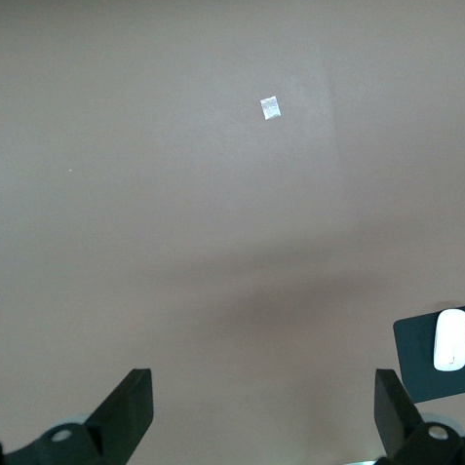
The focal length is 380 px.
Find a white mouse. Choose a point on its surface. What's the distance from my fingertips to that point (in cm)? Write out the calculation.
Where the fingertips would meet: at (263, 378), depth ≈ 16.4 cm
White mouse: at (452, 340), depth ≈ 63.4 cm
Forward = object depth - fingertip depth = 63.4 - 16.4 = 47.0 cm
Right of the fingertips ≈ 28.9 cm
Down from the fingertips ≈ 11.6 cm
Total distance = √(forward² + right² + down²) = √(47.0² + 28.9² + 11.6²) = 56.4 cm
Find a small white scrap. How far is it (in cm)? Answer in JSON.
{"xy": [270, 103], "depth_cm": 57.2}
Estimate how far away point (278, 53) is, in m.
0.558
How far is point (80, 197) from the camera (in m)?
0.591
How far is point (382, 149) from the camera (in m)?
0.590
